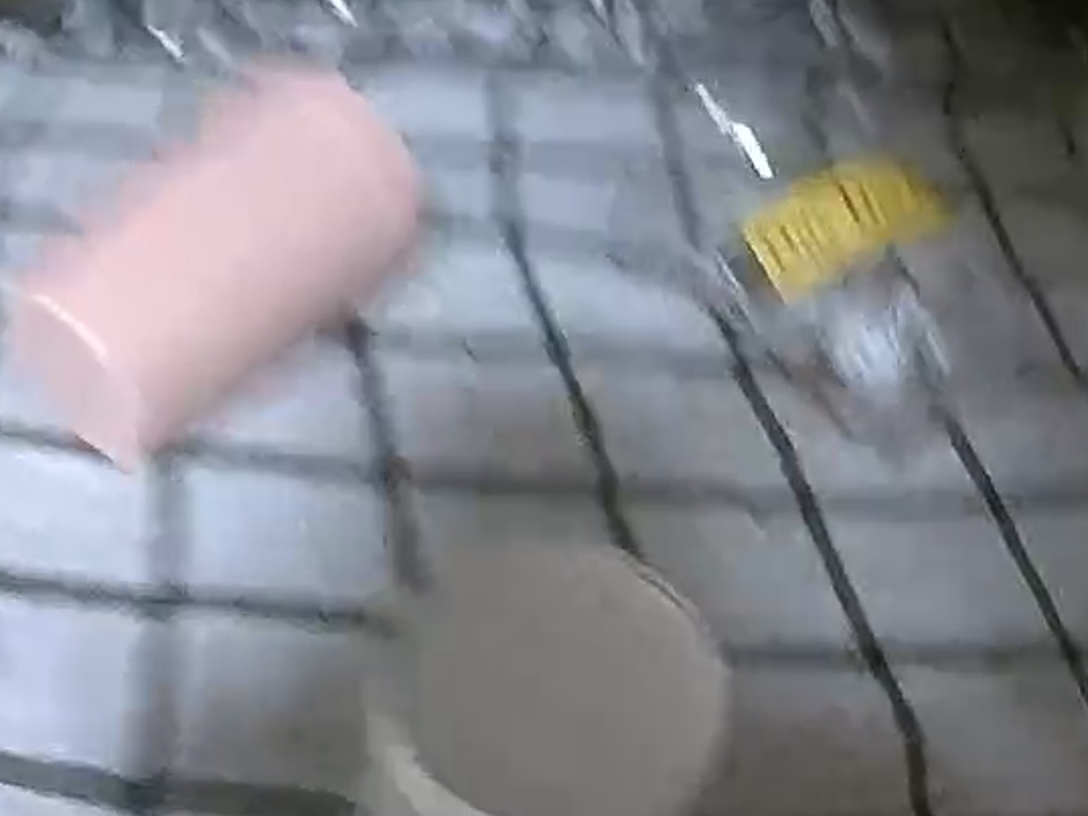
1. Looking at a transparency of this image from the side where it reads correctly, is the pink cup to the right or left?
left
2. Would cropping away the left half of the photo leave the pink cup in it?
no
